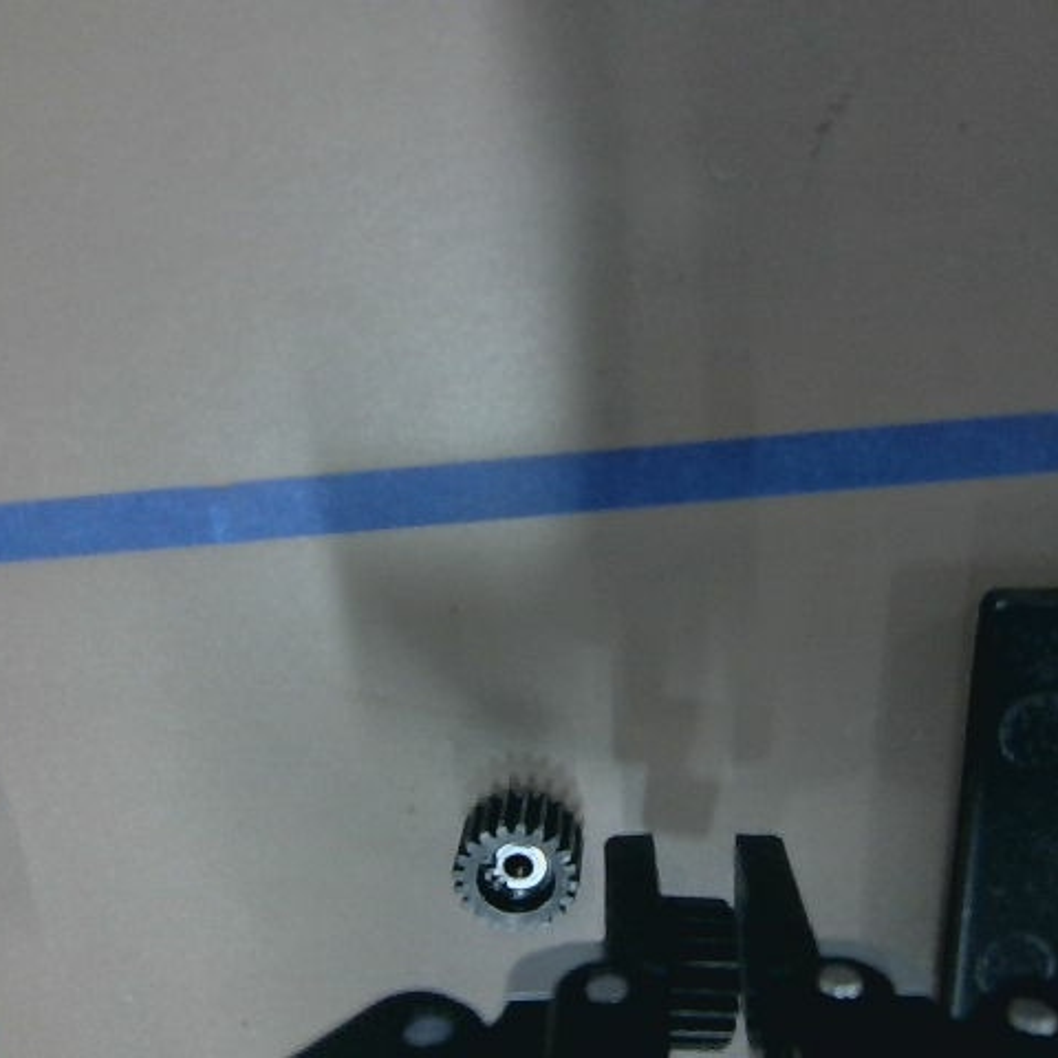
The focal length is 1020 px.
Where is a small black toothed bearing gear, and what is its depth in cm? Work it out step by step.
Position in the image: (516, 860)
Edges: (517, 787), (517, 926)
Apparent size = 926 − 787 = 139 px
Physical size ≈ 2.3 cm
Depth = focal length × physical size ÷ apparent size = 1020 × 2.3 ÷ 139 = 16.9 cm
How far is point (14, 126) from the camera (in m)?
0.148
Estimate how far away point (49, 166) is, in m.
0.150
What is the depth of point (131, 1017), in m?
0.191
